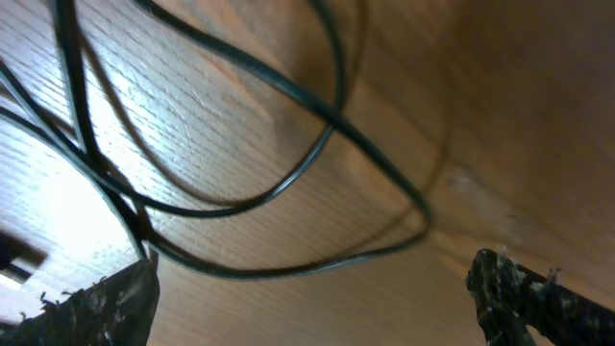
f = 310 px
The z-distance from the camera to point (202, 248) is 184 mm.
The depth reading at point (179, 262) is 185 mm.
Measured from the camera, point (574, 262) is 231 mm away.
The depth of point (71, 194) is 160 mm.
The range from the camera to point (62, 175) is 155 mm.
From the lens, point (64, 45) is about 131 mm away.
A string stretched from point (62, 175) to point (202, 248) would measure 80 mm.
